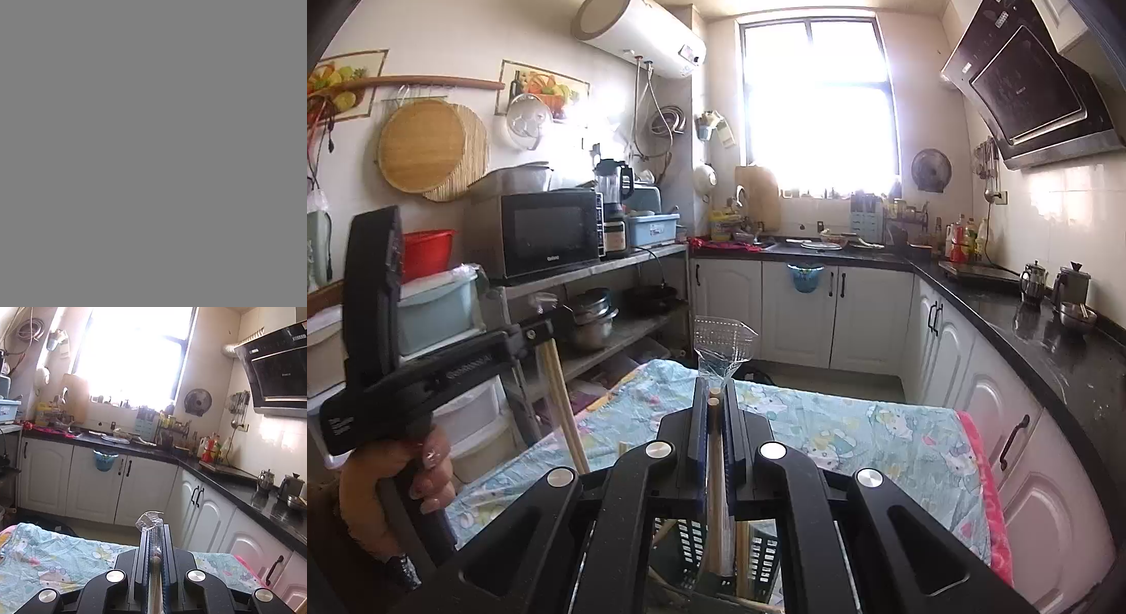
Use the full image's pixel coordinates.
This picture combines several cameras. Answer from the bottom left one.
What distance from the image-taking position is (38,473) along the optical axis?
1486 millimetres

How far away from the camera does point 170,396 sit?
224.0cm

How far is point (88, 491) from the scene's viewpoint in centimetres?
159.8

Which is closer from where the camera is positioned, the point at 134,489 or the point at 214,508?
the point at 214,508

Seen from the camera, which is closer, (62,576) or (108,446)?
(62,576)

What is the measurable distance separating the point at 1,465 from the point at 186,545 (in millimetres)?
1347

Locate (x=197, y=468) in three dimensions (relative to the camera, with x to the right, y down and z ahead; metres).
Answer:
(0.286, 0.052, 1.396)

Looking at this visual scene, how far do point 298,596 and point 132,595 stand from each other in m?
0.70

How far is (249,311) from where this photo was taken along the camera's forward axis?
6.352ft

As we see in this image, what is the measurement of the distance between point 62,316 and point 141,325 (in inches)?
33.49

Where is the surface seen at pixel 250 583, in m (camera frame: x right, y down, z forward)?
(0.296, 0.362, 0.526)

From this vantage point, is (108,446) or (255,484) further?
(108,446)

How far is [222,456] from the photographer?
1.89 m

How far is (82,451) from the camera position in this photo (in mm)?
1525

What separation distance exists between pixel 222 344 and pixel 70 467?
2072 millimetres

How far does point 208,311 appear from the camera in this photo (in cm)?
206.6

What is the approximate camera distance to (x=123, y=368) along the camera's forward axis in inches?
82.49
